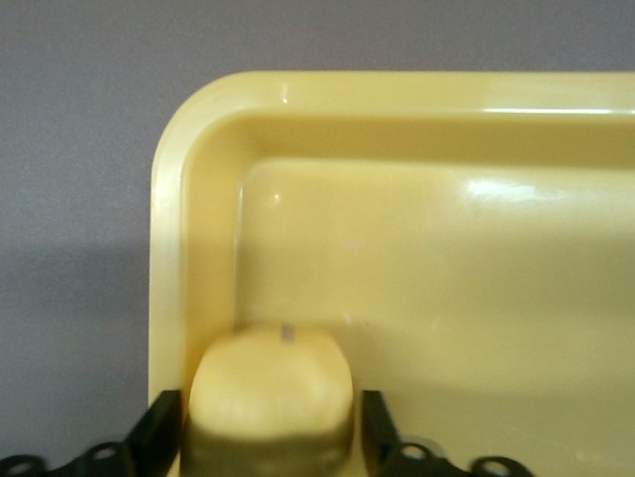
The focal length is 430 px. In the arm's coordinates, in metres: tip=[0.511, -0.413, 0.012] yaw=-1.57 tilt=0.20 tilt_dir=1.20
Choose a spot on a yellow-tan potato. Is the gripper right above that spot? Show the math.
Yellow-tan potato: pixel (270, 379)
Spot straight below the gripper: (271, 427)
Error right in the image ≈ 0.006 m
Error up in the image ≈ 0.025 m
Image right, in the arm's axes = (cos(yaw), sin(yaw)) = (cos(-1.57), sin(-1.57)) = (0.001, -1.000)
Image up, in the arm's axes = (-sin(yaw), cos(yaw)) = (1.000, 0.001)
Move = error right × image right + error up × image up = 0.006 × (0.001, -1.000) + 0.025 × (1.000, 0.001) = (0.025, -0.006) m
Goal = tip + move = (0.511, -0.413) + (0.025, -0.006) = (0.536, -0.419) m
Length of the move = √(0.025² + (-0.006)²) = 0.026 m
Lined up (within 0.02 m)? 0.026 ≥ 0.02, so no
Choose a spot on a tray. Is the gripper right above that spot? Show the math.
Tray: pixel (436, 240)
Spot straight below the gripper: (271, 427)
Error right in the image ≈ 0.065 m
Error up in the image ≈ 0.072 m
Image right, in the arm's axes = (cos(yaw), sin(yaw)) = (cos(-1.57), sin(-1.57)) = (0.001, -1.000)
Image up, in the arm's axes = (-sin(yaw), cos(yaw)) = (1.000, 0.001)
Move = error right × image right + error up × image up = 0.065 × (0.001, -1.000) + 0.072 × (1.000, 0.001) = (0.072, -0.065) m
Goal = tip + move = (0.511, -0.413) + (0.072, -0.065) = (0.583, -0.478) m
Length of the move = √(0.072² + (-0.065)²) = 0.097 m
Lined up (within 0.02 m)? 0.097 ≥ 0.02, so no
